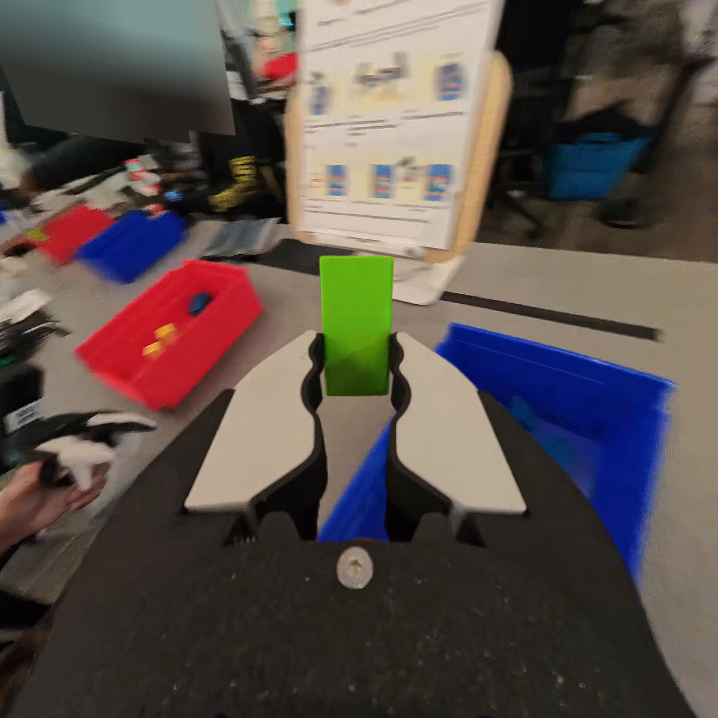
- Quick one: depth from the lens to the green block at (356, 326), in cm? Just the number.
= 12.4
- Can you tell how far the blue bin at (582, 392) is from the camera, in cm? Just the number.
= 33.4
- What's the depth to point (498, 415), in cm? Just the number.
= 8.4
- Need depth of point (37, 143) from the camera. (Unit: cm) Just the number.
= 251.9
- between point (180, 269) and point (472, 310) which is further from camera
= point (180, 269)
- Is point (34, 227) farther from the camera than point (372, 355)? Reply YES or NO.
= YES
